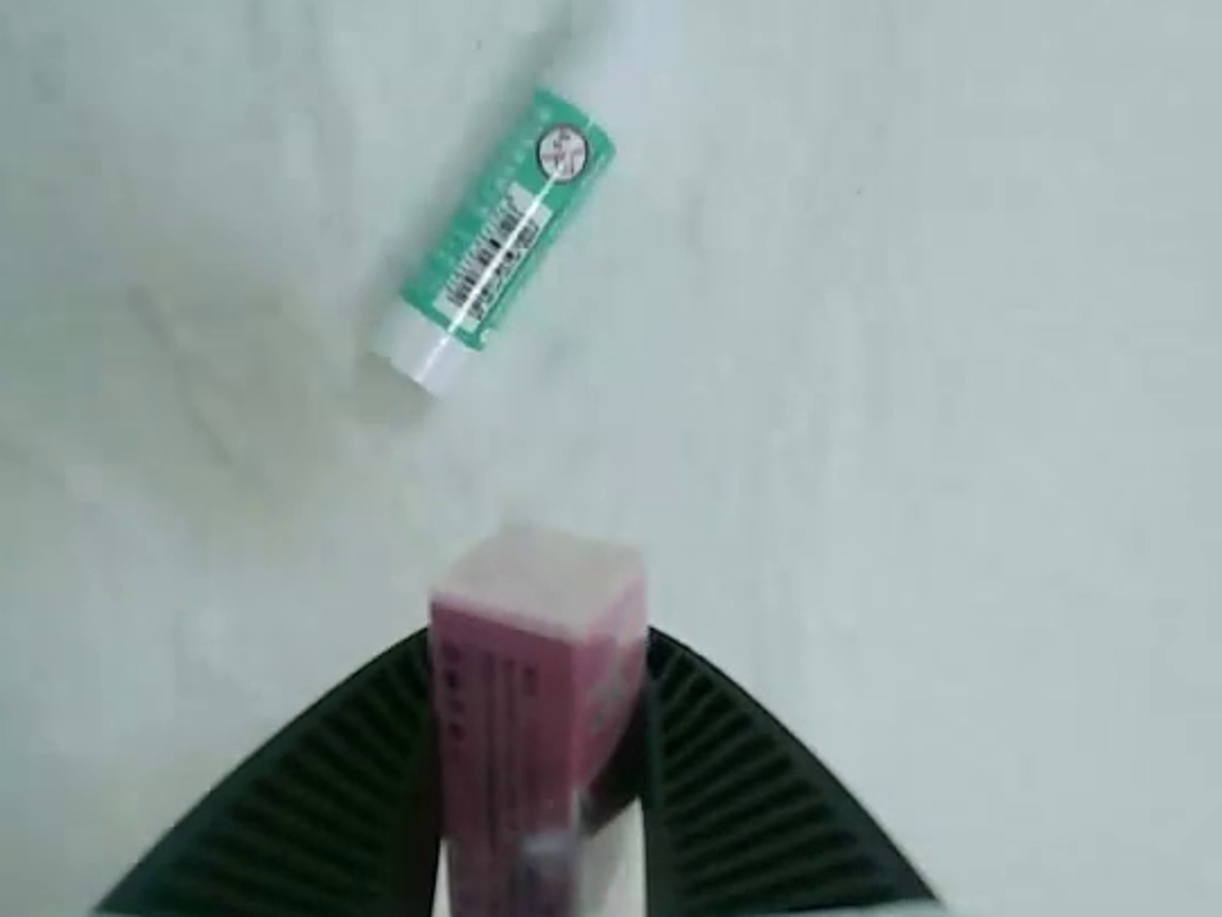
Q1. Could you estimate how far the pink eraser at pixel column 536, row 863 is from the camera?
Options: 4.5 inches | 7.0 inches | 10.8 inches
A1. 4.5 inches

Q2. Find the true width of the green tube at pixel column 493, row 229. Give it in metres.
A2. 0.020 metres

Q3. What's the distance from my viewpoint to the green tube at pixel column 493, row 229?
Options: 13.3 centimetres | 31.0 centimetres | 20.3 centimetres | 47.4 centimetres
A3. 20.3 centimetres

